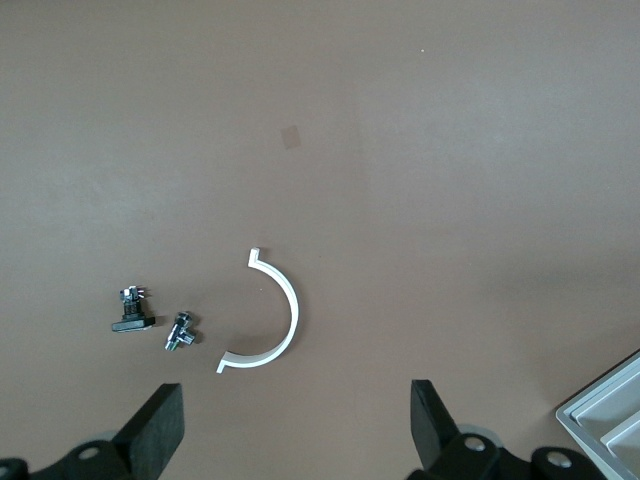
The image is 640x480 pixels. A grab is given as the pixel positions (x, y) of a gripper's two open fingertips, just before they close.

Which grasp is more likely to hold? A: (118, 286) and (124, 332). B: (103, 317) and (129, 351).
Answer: A

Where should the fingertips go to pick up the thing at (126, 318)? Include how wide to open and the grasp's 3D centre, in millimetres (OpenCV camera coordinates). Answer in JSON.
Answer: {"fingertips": [[124, 334], [136, 282]], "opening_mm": 85, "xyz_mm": [-290, 97, 582]}

